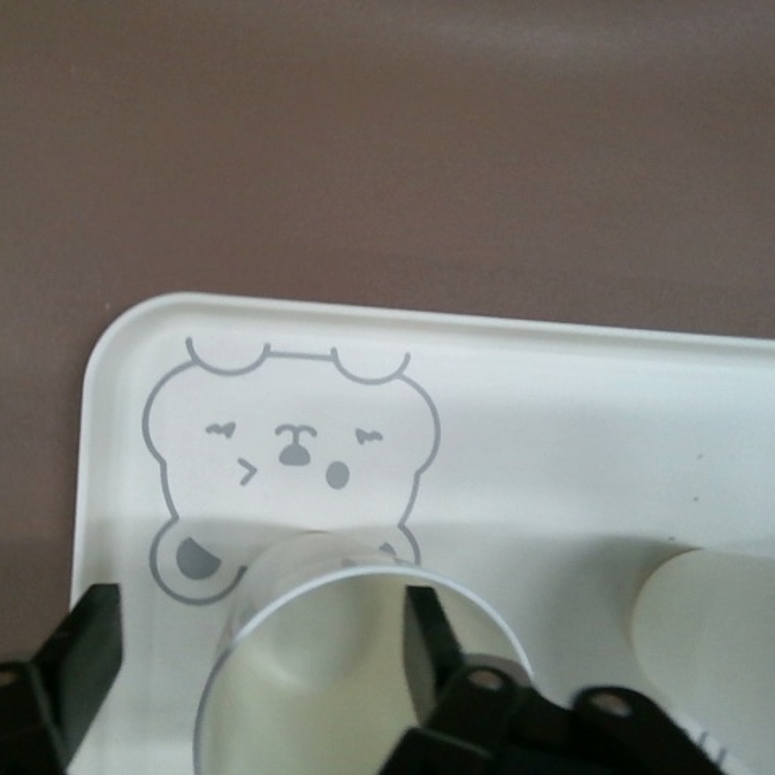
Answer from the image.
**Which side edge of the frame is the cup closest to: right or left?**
right

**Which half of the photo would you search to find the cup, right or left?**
right

